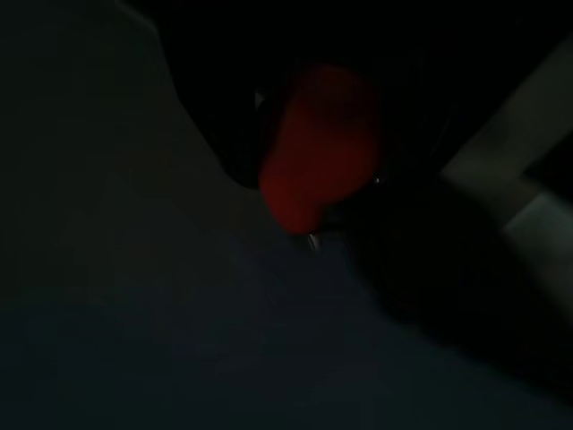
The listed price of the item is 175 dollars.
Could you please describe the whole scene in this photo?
The photo is very dark and somewhat blurry, with a rounded red object near the upper middle, surrounded by black shapes. A small shiny bit shows just below the red object, and a dark, plain surface fills much of the rest. Some paler areas can be seen at the right edge.

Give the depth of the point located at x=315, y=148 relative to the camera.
0.082 meters

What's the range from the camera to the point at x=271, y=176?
0.089 meters

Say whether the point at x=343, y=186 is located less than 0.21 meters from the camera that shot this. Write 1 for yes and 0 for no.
1

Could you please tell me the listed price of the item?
175 dollars

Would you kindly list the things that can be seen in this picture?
A rounded red object, a small shiny bit beneath it, black shapes around it, a dark surface and some paler patches at the right.

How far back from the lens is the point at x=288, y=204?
0.091 meters

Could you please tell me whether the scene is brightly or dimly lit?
The scene is very dimly lit.

